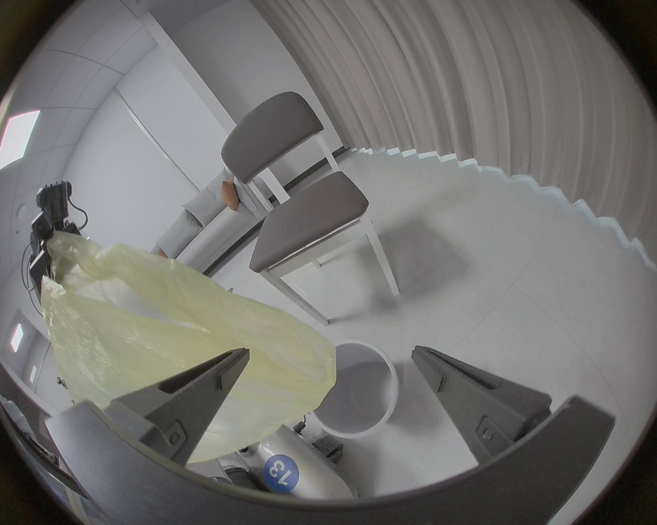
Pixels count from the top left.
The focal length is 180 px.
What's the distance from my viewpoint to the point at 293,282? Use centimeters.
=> 107.2 centimeters
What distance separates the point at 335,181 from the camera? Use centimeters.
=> 57.6 centimeters
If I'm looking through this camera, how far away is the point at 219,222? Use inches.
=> 65.9 inches
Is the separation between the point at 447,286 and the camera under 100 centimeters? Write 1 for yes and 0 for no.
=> 1
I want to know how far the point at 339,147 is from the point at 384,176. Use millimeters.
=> 1429 millimeters
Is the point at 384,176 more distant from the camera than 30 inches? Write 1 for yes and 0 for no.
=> 1
